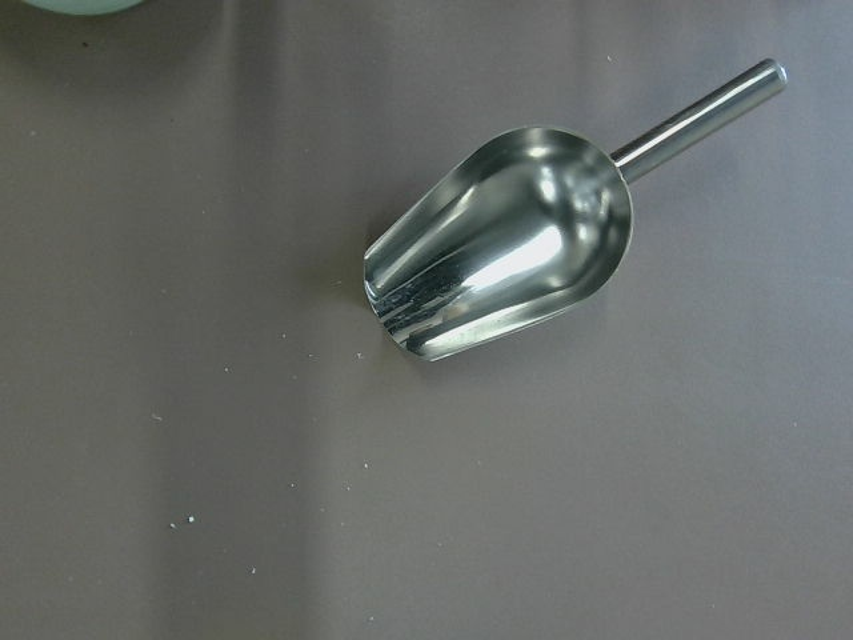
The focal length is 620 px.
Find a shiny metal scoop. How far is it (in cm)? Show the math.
Pixel: (520, 234)
Opposite edges: (529, 128), (625, 250)
Apparent size = √((625 - 529)² + (250 - 128)²) = 155 px
Physical size ≈ 8.2 cm
Depth = focal length · physical size / apparent size = 620 · 8.2 / 155 = 32.8 cm
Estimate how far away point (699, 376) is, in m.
0.360
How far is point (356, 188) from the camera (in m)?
0.354
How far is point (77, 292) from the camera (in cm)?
34.8
